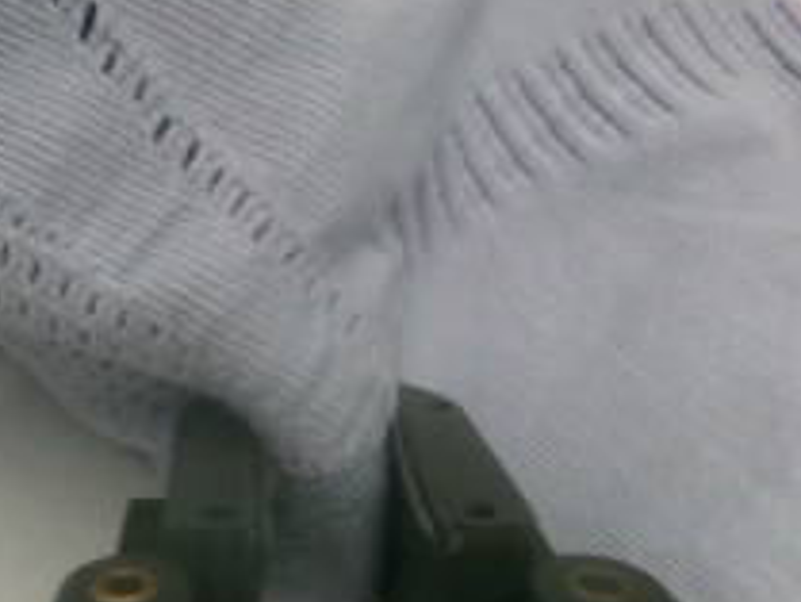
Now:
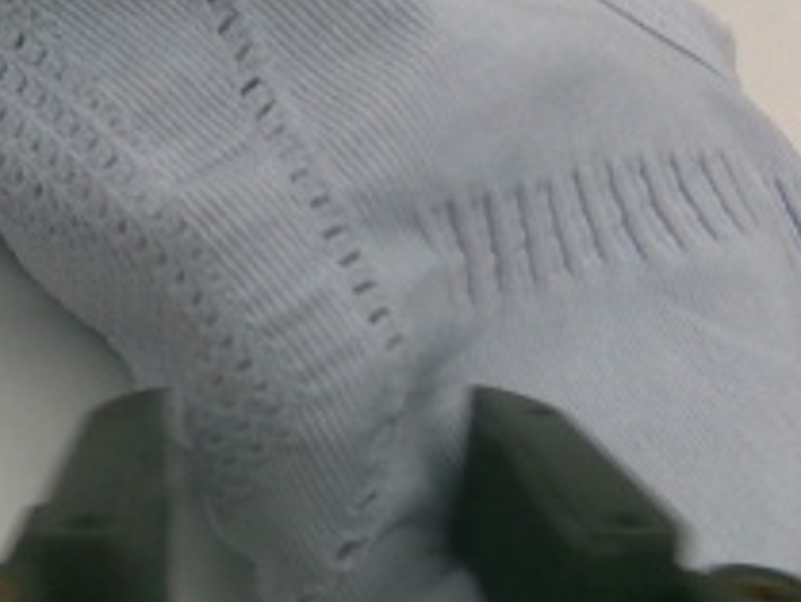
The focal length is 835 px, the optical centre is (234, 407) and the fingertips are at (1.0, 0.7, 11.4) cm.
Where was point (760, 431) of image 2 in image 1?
[438, 295]
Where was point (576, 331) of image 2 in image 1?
[134, 182]
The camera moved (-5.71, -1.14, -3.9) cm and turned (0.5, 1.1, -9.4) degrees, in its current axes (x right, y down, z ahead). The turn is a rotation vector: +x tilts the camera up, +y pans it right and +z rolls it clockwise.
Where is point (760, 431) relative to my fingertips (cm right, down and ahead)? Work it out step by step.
Same point in image 1: (438, 295)
Lens distortion: small
Without the rotation = (438, 295) rotated by (-0.5, -1.1, 9.4) degrees = (436, 336)
Shift in x = 436 - 760 = -324 px
Pixels from centre = 436 - 234 = 202 px
Depth = (focal length × move right - pixels from centre × move ahead) / shift = (835 × (-5.71) - 202 × (-3.9)) / (-324) = (-4767.85 - (-787.8)) / (-324) = -3980.05 / (-324) = 12.3 cm
Right of the camera = (x - centre x) × depth / focal length = (760 - 234) × 12.3 / 835 = 7.7 cm
Down from the camera = (y - centre y) × depth / focal length = (431 - 407) × 12.3 / 835 = 0.4 cm
From the fingertips = (right, down, depth) - fingertips = (7.7, 0.4, 12.3) - (1.0, 0.7, 11.4) = (6.7, -0.3, 0.9) cm
Would the fingertips close on that exact spot? no
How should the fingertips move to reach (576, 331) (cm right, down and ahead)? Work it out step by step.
Same point in image 1: (134, 182)
Lens distortion: small
Without the rotation = (134, 182) rotated by (-0.5, -1.1, 9.4) degrees = (156, 175)
Shift in x = 156 - 576 = -420 px
Pixels from centre = 156 - 234 = -78 px
Depth = (focal length × move right - pixels from centre × move ahead) / shift = (835 × (-5.71) - (-78) × (-3.9)) / (-420) = (-4767.85 - 304.2) / (-420) = -5072.05 / (-420) = 12.1 cm
Right of the camera = (x - centre x) × depth / focal length = (576 - 234) × 12.1 / 835 = 5.0 cm
Down from the camera = (y - centre y) × depth / focal length = (331 - 407) × 12.1 / 835 = -1.1 cm
From the fingertips = (right, down, depth) - fingertips = (5.0, -1.1, 12.1) - (1.0, 0.7, 11.4) = (4.0, -1.8, 0.7) cm
Would the fingertips close on that exact spot? maybe
